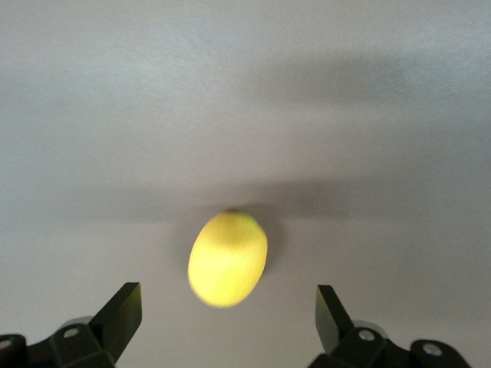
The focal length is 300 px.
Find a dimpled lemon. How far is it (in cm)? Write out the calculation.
Pixel: (227, 258)
Endpoints: (205, 303), (249, 216)
Size in pixels = sqrt((249 - 205)**2 + (303 - 216)**2) = 97 px
Real size ~ 8.1 cm
Distance = focal length * real size / size in pixels = 300 * 8.1 / 97 = 25.1 cm
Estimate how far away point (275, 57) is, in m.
0.229
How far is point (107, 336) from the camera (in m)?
0.114
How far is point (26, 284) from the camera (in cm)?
32.3
